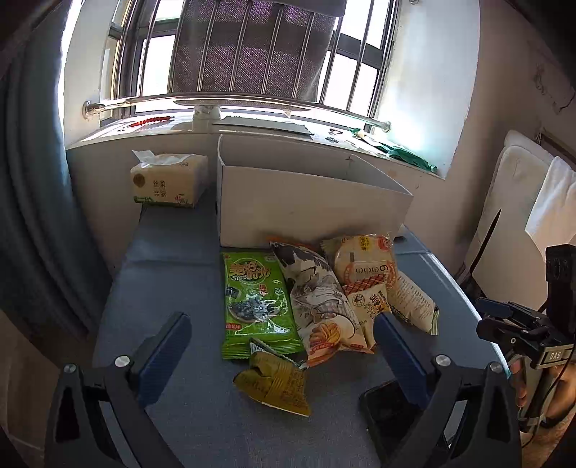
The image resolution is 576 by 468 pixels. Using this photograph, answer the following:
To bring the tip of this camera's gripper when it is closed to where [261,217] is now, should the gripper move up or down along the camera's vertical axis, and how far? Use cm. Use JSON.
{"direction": "up", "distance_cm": 7.6}

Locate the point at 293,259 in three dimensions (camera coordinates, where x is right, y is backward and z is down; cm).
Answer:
(1.0, -24.4, 1.1)

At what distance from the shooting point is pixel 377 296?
220mm

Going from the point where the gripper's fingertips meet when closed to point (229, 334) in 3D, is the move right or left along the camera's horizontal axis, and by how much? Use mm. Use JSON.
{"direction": "left", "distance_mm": 50}

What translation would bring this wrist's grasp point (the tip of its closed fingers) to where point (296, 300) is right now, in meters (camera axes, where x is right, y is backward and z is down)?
(0.013, -0.090, 0.016)

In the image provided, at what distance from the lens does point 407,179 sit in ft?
1.930

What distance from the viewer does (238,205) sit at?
0.876ft

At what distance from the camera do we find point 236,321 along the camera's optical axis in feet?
0.660

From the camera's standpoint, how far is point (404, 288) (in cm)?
24.4

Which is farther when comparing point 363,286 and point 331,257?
point 331,257

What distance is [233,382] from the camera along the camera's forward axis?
0.504ft

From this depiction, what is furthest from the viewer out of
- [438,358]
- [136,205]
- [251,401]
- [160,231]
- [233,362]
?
[136,205]

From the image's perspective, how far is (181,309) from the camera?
0.214 m

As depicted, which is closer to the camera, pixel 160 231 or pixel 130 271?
pixel 130 271

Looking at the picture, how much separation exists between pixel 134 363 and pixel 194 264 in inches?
8.57

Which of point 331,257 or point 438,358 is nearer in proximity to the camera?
point 438,358

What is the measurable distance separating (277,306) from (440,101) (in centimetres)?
93.4

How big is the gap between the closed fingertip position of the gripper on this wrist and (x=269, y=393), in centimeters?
7.7

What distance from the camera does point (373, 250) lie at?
0.258 m

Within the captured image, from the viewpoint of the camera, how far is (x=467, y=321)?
0.263 meters

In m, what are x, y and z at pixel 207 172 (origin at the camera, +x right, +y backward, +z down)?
(-0.156, -0.411, -0.157)

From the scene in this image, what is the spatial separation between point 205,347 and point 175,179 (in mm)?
281

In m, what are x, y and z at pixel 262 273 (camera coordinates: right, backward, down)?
(-0.025, -0.263, 0.029)

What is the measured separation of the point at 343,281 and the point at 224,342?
0.149 m

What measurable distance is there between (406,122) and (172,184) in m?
0.963

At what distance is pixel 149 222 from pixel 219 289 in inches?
7.49

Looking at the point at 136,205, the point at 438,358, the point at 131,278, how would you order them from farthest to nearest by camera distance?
1. the point at 136,205
2. the point at 131,278
3. the point at 438,358
